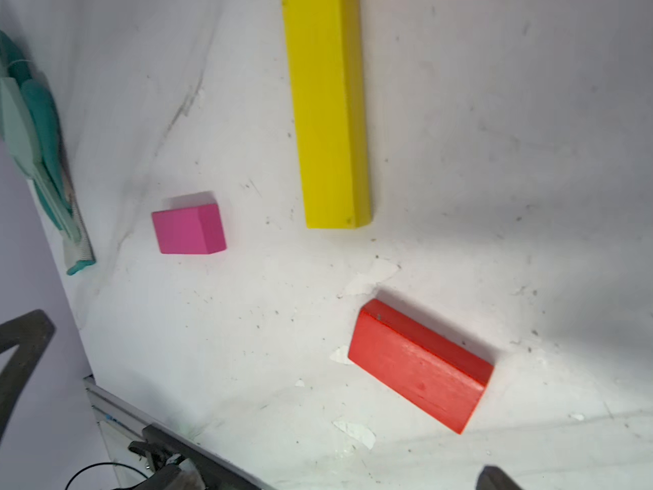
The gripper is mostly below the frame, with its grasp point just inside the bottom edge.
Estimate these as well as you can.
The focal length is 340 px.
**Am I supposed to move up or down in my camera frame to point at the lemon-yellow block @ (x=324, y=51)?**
up

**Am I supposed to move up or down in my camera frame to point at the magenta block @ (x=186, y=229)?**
up

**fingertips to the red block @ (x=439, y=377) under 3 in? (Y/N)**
Y.

